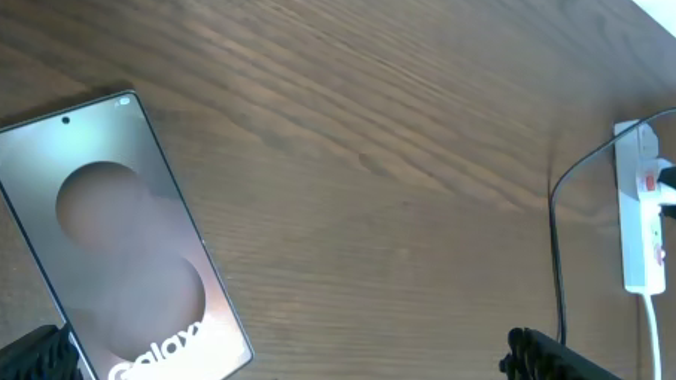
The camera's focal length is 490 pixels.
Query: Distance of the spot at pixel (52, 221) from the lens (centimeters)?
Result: 21.8 centimeters.
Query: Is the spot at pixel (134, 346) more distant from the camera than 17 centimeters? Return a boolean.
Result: True
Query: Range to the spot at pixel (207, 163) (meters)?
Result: 0.279 meters.
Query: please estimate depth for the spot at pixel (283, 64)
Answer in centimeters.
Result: 32.2 centimeters.
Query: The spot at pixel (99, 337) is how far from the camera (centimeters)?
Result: 22.5 centimeters.
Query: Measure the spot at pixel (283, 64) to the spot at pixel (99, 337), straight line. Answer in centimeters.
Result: 19.9 centimeters.
